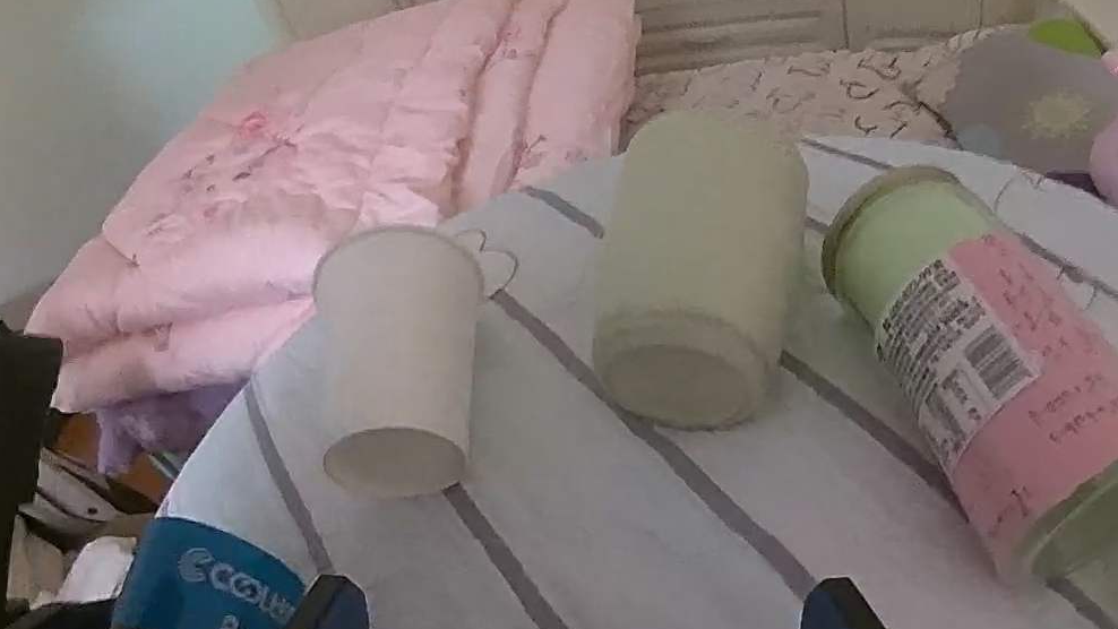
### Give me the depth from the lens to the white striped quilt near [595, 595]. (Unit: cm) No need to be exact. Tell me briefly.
The depth of the white striped quilt near [595, 595] is 22cm.

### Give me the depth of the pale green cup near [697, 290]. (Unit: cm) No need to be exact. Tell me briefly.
The depth of the pale green cup near [697, 290] is 21cm.

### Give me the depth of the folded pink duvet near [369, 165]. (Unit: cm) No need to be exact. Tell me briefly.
The depth of the folded pink duvet near [369, 165] is 86cm.

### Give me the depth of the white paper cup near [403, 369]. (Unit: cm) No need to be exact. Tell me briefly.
The depth of the white paper cup near [403, 369] is 24cm.

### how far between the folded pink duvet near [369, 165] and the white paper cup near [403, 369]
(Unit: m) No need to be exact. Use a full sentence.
In the real scene, the folded pink duvet near [369, 165] and the white paper cup near [403, 369] are separated by 0.73m, point to point.

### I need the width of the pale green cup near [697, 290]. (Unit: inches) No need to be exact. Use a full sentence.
The physical width of the pale green cup near [697, 290] comes out to 3in.

